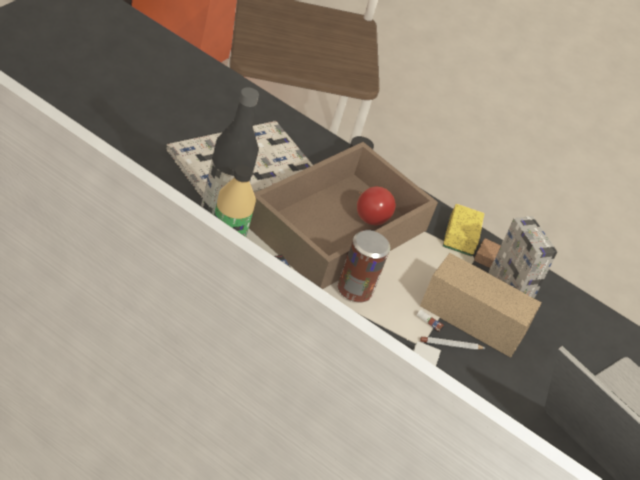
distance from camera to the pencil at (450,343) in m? 2.11 m
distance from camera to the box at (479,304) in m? 2.10 m
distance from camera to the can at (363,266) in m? 2.08 m
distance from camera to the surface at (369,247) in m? 2.07 m
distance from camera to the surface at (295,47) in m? 3.56 m
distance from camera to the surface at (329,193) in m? 2.34 m
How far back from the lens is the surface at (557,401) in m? 2.00 m
